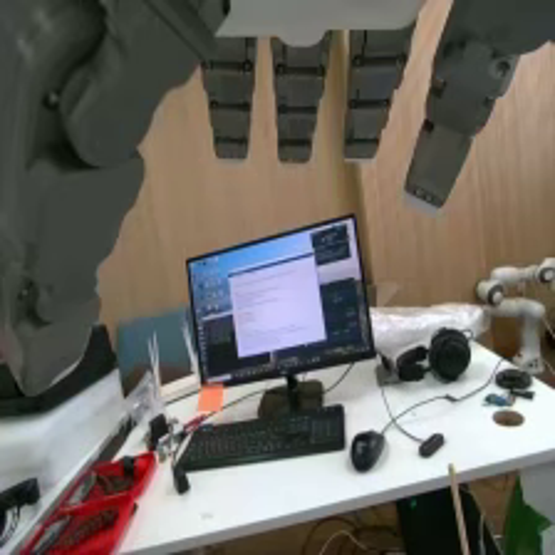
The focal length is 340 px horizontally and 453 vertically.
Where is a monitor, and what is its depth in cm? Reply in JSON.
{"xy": [291, 303], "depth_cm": 102.1}
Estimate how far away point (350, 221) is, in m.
0.99
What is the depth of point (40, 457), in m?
0.92
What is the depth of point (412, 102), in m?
2.40
